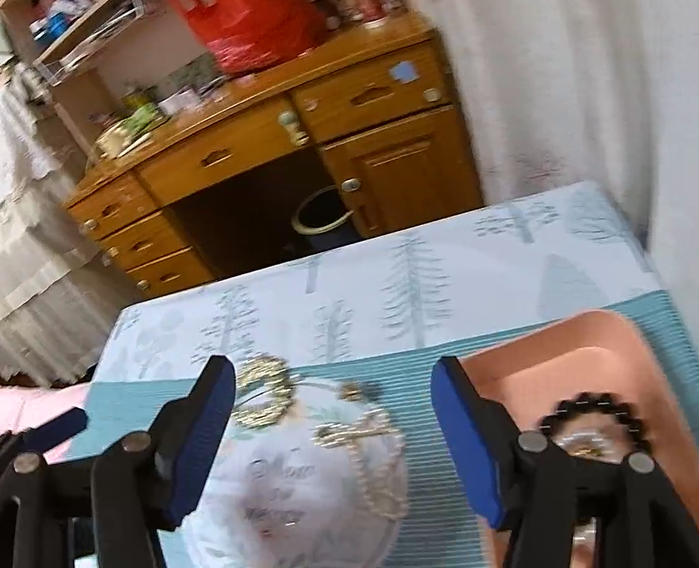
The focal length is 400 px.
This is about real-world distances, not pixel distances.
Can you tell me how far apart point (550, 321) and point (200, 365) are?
1.149 feet

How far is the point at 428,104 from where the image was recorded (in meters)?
0.825

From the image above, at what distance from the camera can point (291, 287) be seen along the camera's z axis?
440mm

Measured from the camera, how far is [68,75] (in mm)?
893

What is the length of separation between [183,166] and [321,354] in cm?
81.0

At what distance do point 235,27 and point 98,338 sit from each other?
1.285m

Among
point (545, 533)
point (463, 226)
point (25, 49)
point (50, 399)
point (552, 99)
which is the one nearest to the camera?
point (545, 533)

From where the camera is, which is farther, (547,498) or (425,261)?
(425,261)

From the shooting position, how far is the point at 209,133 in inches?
34.96

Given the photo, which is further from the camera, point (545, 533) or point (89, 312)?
point (89, 312)

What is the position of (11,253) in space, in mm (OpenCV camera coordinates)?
(-1219, -88, 1057)

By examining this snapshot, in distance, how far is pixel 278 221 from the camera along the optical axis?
5.193ft

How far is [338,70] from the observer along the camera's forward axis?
775 mm

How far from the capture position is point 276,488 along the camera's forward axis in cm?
28.6

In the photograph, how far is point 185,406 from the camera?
0.270 ft

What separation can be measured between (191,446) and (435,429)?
0.234 metres

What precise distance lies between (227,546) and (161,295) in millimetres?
1229

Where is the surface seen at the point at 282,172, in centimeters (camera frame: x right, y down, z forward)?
(-24.8, -41.6, 143.2)

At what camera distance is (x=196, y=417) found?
79mm

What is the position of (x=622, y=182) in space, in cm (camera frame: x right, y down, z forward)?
(28.6, -10.0, 33.5)

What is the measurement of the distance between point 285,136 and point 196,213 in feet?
1.537

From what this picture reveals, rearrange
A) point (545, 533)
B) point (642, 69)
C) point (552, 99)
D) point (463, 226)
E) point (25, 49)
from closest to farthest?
1. point (545, 533)
2. point (642, 69)
3. point (463, 226)
4. point (552, 99)
5. point (25, 49)

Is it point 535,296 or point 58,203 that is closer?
point 535,296
